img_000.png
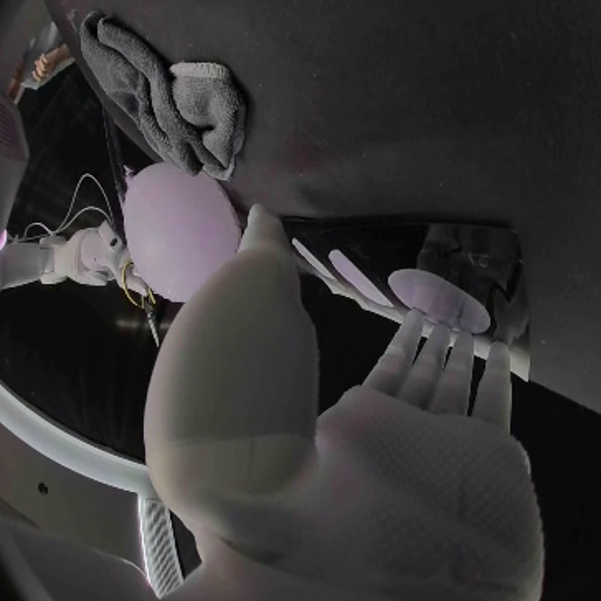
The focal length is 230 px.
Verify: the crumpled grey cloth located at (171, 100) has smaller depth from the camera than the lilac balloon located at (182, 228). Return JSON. {"estimate": true}
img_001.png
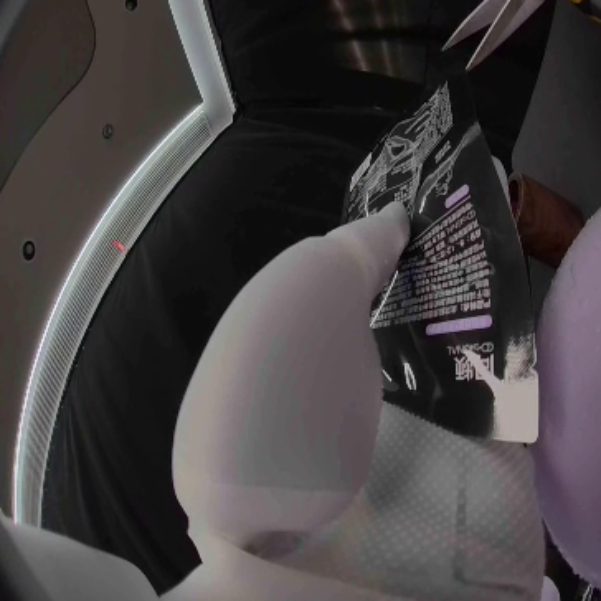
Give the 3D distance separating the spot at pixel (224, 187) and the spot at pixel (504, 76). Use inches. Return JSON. {"estimate_in": 52.5}
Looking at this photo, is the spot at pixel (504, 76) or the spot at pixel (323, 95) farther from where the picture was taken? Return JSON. {"estimate": "spot at pixel (323, 95)"}
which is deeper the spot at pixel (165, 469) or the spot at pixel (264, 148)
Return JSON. {"estimate": "spot at pixel (264, 148)"}
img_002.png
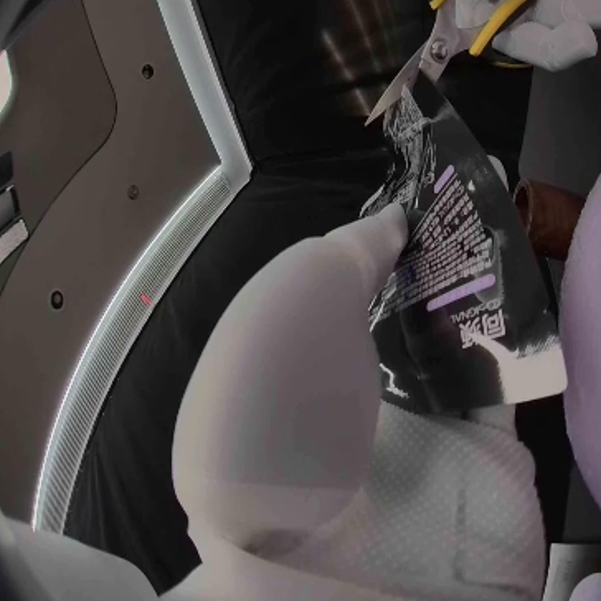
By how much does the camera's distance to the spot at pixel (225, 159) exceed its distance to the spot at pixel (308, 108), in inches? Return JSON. {"estimate_in": 10.9}
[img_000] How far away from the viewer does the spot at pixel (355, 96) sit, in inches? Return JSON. {"estimate_in": 2.5}
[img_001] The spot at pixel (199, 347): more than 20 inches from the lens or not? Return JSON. {"estimate": true}
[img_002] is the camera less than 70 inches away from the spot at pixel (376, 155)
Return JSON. {"estimate": true}
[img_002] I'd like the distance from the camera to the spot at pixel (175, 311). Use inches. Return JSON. {"estimate_in": 42.0}
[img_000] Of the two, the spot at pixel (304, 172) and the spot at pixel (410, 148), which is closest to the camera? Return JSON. {"estimate": "spot at pixel (410, 148)"}
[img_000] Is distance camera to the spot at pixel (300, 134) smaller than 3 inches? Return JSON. {"estimate": false}
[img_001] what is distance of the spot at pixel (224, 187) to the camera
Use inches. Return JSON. {"estimate_in": 40.7}
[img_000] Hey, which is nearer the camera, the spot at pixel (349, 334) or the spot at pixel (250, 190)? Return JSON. {"estimate": "spot at pixel (250, 190)"}
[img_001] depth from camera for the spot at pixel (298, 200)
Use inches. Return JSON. {"estimate_in": 34.4}
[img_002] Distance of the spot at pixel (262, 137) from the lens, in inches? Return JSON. {"estimate_in": 49.2}
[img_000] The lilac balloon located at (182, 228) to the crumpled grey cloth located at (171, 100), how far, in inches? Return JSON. {"estimate_in": 6.9}
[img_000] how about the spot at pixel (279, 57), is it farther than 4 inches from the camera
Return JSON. {"estimate": false}
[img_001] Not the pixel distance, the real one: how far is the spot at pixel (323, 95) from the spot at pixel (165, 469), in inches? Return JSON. {"estimate_in": 57.3}
